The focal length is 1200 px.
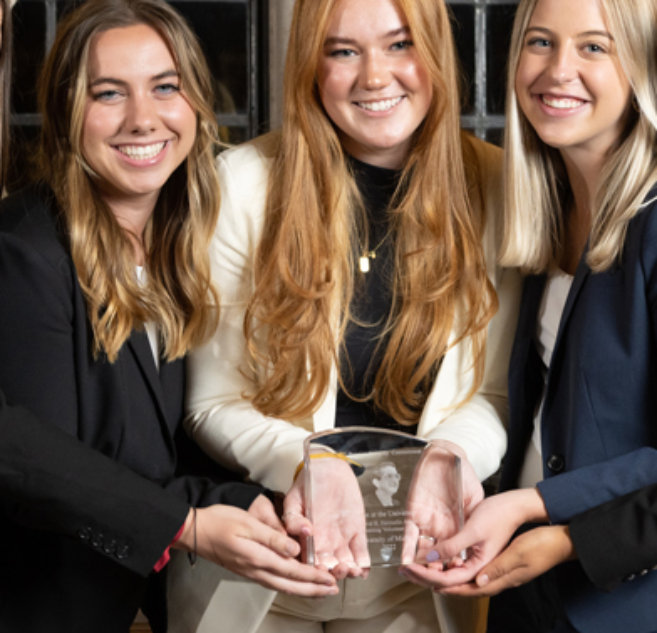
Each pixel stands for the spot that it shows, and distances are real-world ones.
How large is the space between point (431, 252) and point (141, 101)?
0.53m

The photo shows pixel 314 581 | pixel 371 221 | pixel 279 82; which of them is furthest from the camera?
pixel 279 82

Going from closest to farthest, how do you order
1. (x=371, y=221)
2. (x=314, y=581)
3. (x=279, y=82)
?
(x=314, y=581) → (x=371, y=221) → (x=279, y=82)

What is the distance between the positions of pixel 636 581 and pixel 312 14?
1.03 m

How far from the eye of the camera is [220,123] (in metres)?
3.10

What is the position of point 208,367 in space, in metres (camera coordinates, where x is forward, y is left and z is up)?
(1.97, 0.20, -0.08)

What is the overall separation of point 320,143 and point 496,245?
1.13 feet

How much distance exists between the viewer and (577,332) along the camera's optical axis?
174 cm

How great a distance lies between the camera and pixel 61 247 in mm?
1763

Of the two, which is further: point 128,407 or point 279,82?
point 279,82

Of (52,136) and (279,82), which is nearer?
(52,136)

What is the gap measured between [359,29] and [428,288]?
1.43 feet

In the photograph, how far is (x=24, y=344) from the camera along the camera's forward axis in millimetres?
1702

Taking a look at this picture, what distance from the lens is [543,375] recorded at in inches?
75.1

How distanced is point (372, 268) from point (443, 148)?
23 cm

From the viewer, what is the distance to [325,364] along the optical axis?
6.23 feet

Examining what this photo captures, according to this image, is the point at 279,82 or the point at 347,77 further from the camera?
the point at 279,82

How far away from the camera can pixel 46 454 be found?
5.18 ft

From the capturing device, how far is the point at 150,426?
1816 mm

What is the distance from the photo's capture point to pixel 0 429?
1.55 m

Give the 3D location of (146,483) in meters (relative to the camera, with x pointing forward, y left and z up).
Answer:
(1.67, 0.25, -0.23)

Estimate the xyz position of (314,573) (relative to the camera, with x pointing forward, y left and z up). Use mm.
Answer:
(1695, 20, -363)

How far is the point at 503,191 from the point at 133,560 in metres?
0.86
